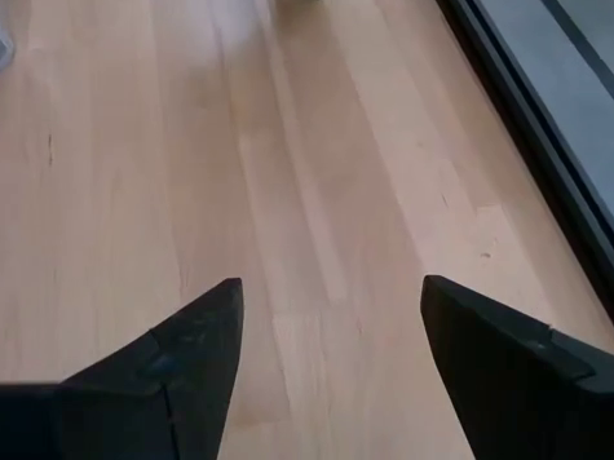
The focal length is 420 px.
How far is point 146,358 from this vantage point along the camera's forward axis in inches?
2.57

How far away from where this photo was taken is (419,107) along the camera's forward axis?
31.4 centimetres

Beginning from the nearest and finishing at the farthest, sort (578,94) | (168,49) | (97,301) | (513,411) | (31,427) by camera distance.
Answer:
(31,427) < (513,411) < (97,301) < (168,49) < (578,94)

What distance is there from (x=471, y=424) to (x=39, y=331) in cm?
22.3

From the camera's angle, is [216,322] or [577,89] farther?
[577,89]

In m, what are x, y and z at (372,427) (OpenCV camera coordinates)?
(0.033, 0.100, 0.215)

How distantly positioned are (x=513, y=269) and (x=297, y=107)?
0.178 metres

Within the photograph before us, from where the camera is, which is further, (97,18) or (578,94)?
(578,94)

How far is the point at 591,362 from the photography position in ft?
0.215

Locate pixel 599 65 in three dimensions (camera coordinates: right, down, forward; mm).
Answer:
(1104, -624, 1633)

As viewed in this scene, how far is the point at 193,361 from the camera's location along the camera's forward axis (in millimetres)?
70

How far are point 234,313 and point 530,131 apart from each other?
0.278m

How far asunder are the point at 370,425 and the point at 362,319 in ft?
0.179

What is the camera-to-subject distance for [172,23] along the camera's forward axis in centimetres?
33.1

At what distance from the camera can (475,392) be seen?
8.3 centimetres

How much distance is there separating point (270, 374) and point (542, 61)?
5.912 ft

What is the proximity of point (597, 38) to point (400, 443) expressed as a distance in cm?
204.0

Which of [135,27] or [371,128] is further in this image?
[135,27]

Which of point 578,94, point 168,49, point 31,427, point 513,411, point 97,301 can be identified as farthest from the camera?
point 578,94

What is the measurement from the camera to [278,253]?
0.828ft

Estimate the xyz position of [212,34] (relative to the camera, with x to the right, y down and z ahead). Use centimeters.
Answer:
(-7.5, -15.5, 33.0)

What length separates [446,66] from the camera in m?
0.336

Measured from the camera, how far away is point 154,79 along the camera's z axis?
0.304 meters
